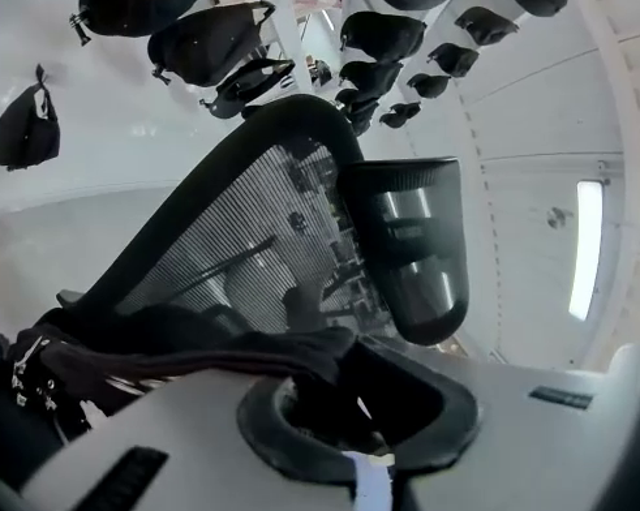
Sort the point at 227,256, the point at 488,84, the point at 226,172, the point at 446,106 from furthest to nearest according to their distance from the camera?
the point at 446,106
the point at 488,84
the point at 227,256
the point at 226,172

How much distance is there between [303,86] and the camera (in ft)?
1.98

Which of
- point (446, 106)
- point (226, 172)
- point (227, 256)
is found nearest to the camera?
point (226, 172)

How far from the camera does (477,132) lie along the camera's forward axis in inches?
69.54

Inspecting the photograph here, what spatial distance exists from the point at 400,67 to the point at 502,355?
5.16m

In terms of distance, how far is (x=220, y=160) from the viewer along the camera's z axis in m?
0.19

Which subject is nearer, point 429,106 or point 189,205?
point 189,205

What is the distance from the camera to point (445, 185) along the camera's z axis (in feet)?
0.69

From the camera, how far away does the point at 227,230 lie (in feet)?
0.79

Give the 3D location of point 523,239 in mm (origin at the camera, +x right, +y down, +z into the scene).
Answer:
(2571, -159, 1723)

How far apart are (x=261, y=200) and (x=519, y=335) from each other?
426.2 centimetres

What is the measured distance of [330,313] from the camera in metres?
0.34

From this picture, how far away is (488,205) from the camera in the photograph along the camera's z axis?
7.242ft

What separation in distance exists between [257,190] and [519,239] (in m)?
3.09

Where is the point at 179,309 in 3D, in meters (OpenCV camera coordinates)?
(-0.200, 0.078, 0.254)

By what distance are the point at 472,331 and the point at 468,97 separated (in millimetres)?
5302

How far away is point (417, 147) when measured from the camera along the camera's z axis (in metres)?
3.58

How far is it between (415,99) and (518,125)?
129.4 cm

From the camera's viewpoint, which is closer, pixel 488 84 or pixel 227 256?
pixel 227 256

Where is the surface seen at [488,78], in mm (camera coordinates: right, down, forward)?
(1739, -1904, 1152)

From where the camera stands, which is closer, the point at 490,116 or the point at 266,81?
the point at 266,81

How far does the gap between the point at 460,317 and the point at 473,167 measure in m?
3.05

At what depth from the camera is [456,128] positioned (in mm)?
2113
